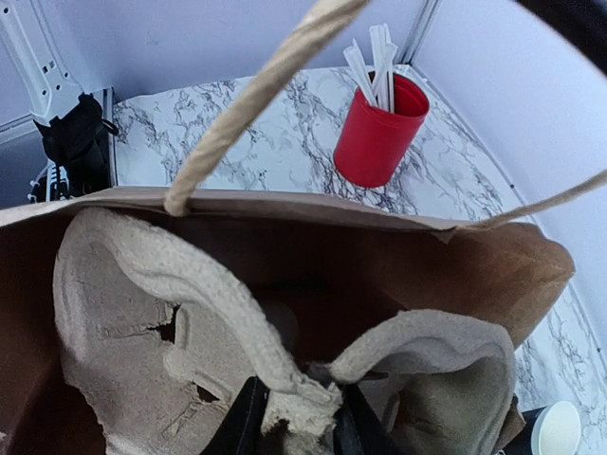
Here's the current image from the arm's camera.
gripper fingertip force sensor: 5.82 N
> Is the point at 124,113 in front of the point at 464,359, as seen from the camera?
No.
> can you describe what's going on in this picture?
black gripper fingers are pinching a rough grey molded piece inside a brown paper bag with twisted handles. behind the bag is a white marble-look surface with a red container holding some white sticks. there's also some white and black equipment in the upper left.
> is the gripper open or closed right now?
closed on something grey
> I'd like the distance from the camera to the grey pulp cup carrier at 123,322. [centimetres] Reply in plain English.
The depth is 11.3 centimeters.
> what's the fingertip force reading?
5.82 N
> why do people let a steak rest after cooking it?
resting helps the meat hold on to its juices so less runs out when you cut it.
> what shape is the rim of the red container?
round
